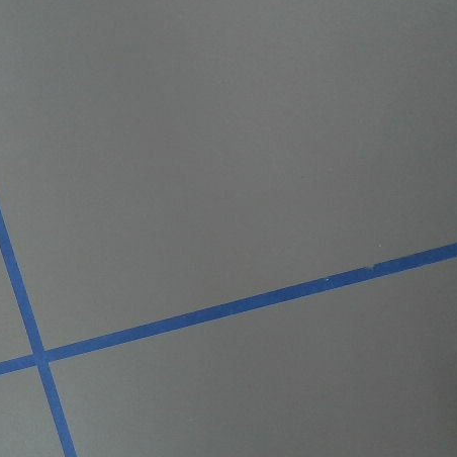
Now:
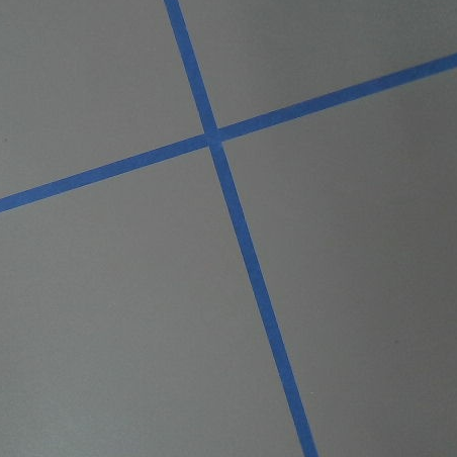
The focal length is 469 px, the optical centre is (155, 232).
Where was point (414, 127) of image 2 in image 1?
[219, 360]
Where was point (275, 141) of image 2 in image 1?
[95, 364]
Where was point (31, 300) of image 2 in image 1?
out of view
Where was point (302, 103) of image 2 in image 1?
[119, 333]
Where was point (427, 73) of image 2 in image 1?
[231, 312]
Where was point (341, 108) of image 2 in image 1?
[153, 339]
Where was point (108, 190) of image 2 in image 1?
out of view
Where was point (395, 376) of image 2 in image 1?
out of view
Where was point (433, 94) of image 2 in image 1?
[236, 331]
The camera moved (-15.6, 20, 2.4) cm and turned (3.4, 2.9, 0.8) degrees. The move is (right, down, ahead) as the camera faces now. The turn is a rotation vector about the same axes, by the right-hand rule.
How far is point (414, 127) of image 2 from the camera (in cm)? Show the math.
In image 1: (219, 360)
Lens distortion: small
With the camera's turn undone = (219, 360) rotated by (-3.4, -2.9, -0.8) degrees = (198, 389)
Shift in y = 389 - 127 = 262 px
Pixels from centre = 389 - 232 = 157 px
Depth = (focal length × move down - pixels from centre × move ahead) / shift = (469 × 20 - 157 × 2.4) / 262 = (9380 - 376.8) / 262 = 9003.2 / 262 = 34.4 cm
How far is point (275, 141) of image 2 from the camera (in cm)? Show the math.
In image 1: (95, 364)
Lens distortion: small
With the camera's turn undone = (95, 364) rotated by (-3.4, -2.9, -0.8) degrees = (71, 397)
Shift in y = 397 - 141 = 256 px
Pixels from centre = 397 - 232 = 165 px
Depth = (focal length × move down - pixels from centre × move ahead) / shift = (469 × 20 - 165 × 2.4) / 256 = (9380 - 396) / 256 = 8984 / 256 = 35.1 cm
